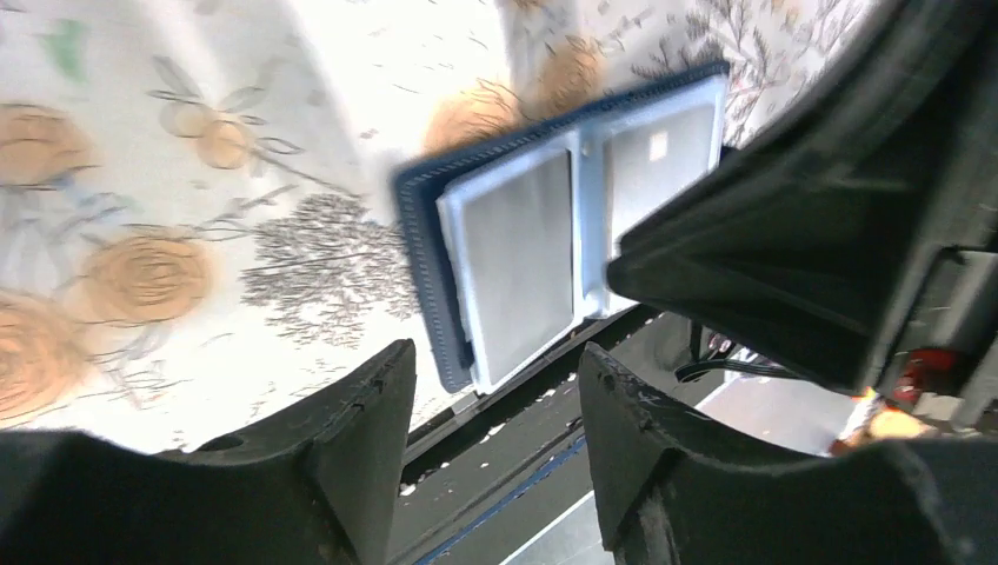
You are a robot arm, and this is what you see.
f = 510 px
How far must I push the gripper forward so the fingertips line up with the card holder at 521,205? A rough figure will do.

6 cm

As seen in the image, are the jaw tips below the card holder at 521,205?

yes

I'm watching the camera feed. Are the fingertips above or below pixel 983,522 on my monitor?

above

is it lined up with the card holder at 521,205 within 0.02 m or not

yes

